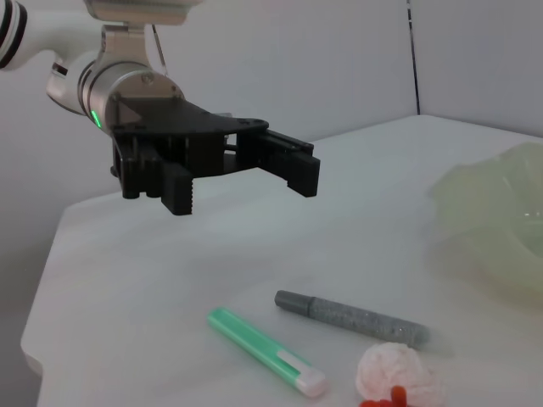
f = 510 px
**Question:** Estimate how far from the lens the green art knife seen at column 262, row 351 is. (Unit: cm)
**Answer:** 32 cm.

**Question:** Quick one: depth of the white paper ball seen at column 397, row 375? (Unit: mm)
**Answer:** 281 mm.

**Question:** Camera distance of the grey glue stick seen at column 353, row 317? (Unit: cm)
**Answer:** 33 cm.

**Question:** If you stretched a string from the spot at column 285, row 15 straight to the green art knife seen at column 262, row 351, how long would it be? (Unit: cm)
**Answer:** 61 cm.

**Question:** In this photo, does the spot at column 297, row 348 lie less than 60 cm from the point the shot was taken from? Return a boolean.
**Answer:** True

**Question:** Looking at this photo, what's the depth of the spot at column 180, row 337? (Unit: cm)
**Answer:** 37 cm.

